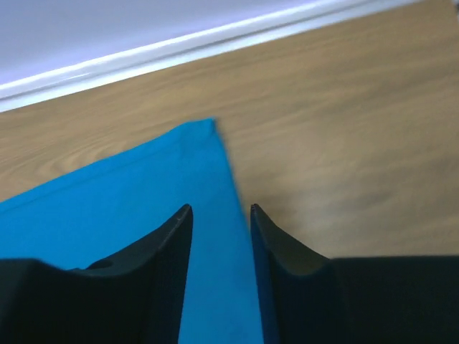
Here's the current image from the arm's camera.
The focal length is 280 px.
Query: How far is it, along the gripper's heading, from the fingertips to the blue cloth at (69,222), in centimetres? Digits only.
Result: 3.4
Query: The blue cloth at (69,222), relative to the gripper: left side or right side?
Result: left
